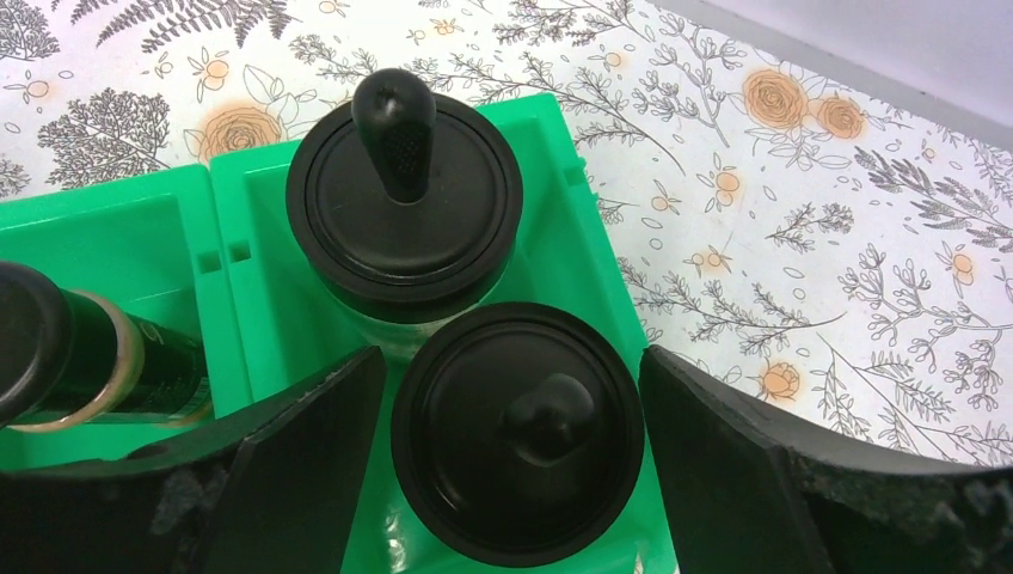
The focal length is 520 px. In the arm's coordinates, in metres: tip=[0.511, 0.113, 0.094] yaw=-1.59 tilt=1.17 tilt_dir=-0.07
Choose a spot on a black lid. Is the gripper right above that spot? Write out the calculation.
Black lid: at (519, 421)
Spot straight below the gripper: (508, 356)
Gap right in the image ~ -0.002 m
Gap up in the image ~ -0.020 m
Image right, in the arm's axes = (cos(yaw), sin(yaw)) = (cos(-1.59), sin(-1.59)) = (-0.019, -1.000)
Image up, in the arm's axes = (-sin(yaw), cos(yaw)) = (1.000, -0.019)
Move = gap right * image right + gap up * image up = -0.002 * (-0.019, -1.000) + (-0.020) * (1.000, -0.019) = (-0.020, 0.002) m
Goal = tip + move = (0.511, 0.113) + (-0.020, 0.002) = (0.491, 0.115) m
Length of the move = sqrt((-0.020)**2 + 0.002**2) = 0.02010 m
Lined up (within 0.02 m)? 0.02010 >= 0.02, so no
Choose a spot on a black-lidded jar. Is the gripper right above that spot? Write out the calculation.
Black-lidded jar: at (96, 367)
Spot straight below the gripper: (508, 356)
Gap right in the image ~ -0.109 m
Gap up in the image ~ -0.006 m
Image right, in the arm's axes = (cos(yaw), sin(yaw)) = (cos(-1.59), sin(-1.59)) = (-0.019, -1.000)
Image up, in the arm's axes = (-sin(yaw), cos(yaw)) = (1.000, -0.019)
Move = gap right * image right + gap up * image up = -0.109 * (-0.019, -1.000) + (-0.006) * (1.000, -0.019) = (-0.004, 0.109) m
Goal = tip + move = (0.511, 0.113) + (-0.004, 0.109) = (0.507, 0.222) m
Length of the move = sqrt((-0.004)**2 + 0.109**2) = 0.109 m
Lined up (within 0.02 m)? 0.109 >= 0.02, so no
